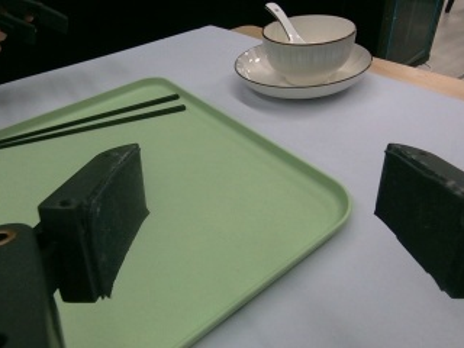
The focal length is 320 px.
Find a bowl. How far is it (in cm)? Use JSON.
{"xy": [308, 61], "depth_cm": 35.8}
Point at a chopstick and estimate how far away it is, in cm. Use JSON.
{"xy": [173, 97], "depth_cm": 42.4}
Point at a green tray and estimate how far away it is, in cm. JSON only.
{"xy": [248, 208], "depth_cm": 25.6}
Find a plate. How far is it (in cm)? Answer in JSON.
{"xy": [345, 77], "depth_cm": 38.5}
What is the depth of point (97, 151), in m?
0.348
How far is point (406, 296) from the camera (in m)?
0.187
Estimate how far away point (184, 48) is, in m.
0.610
